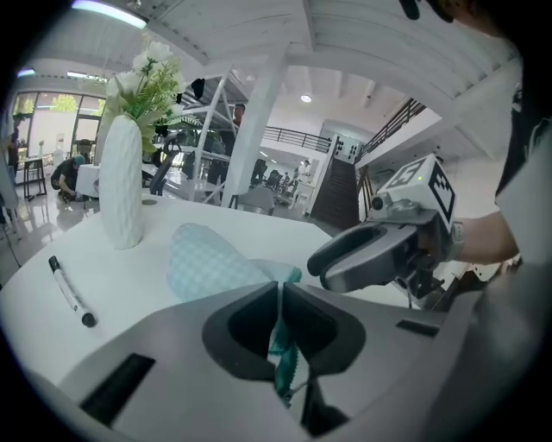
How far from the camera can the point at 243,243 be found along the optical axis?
1.002ft

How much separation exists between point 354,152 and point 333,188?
3.201m

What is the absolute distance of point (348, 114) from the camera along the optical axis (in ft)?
15.934

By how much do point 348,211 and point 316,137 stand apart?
4.238m

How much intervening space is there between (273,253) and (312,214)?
3229mm

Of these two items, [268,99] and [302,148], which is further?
[302,148]

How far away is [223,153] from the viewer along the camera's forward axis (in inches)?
56.86

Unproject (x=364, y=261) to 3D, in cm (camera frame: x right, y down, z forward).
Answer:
(6.9, 3.3, 9.1)

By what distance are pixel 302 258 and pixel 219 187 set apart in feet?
5.085

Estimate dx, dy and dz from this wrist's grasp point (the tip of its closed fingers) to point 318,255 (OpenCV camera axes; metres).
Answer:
(0.038, -0.013, 0.032)

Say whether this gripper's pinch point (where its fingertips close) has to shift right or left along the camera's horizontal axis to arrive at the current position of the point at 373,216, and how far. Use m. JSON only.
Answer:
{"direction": "right", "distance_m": 0.120}

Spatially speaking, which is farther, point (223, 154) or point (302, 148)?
point (302, 148)

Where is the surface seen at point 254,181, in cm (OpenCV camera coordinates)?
(-86.8, -136.2, 446.4)

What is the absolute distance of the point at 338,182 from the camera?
4.361 m

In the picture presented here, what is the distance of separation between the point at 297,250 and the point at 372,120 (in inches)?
312.22

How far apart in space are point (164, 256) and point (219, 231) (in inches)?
6.06

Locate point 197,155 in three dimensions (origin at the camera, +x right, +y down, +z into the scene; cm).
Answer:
(-78.0, -61.7, 105.7)

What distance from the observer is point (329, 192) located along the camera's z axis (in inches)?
158.65

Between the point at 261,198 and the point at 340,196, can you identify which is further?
the point at 340,196

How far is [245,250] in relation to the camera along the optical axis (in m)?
0.281

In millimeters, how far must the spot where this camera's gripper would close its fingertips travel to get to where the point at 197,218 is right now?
341

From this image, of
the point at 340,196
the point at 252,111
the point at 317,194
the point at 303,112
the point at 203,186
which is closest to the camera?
the point at 252,111

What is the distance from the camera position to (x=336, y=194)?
158.01 inches

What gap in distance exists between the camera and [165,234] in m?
0.225

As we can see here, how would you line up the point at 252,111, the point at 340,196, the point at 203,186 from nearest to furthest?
the point at 252,111
the point at 203,186
the point at 340,196

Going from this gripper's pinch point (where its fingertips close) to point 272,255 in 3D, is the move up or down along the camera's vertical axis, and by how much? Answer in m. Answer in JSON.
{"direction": "down", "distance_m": 0.030}

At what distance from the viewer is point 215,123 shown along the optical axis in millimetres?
1371
